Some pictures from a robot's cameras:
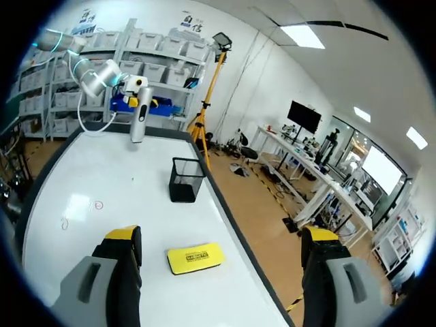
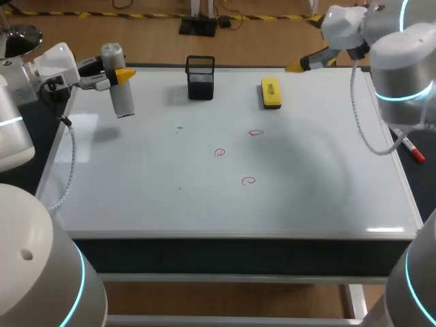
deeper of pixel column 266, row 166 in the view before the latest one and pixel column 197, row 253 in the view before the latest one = Pixel column 266, row 166 in the view before the latest one
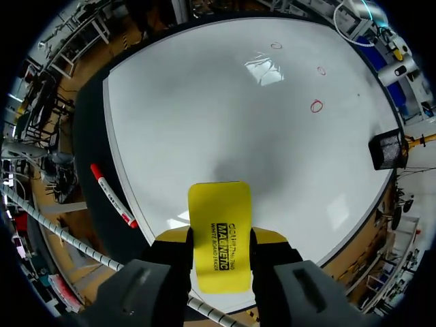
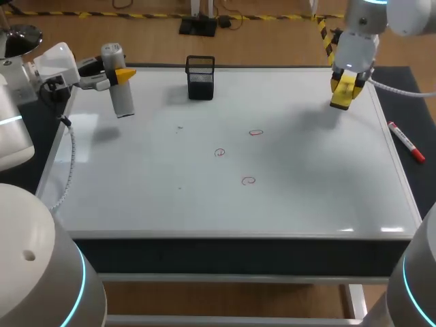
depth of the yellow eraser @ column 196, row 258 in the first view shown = 0.23 metres
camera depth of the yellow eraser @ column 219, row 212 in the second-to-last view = 0.10 metres
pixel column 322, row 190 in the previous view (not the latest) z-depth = 0.19 metres
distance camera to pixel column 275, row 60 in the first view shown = 2.27 metres
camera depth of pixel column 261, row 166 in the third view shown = 0.19 metres
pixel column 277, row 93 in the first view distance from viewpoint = 2.76 metres
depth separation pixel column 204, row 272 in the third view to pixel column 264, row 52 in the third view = 0.11 metres
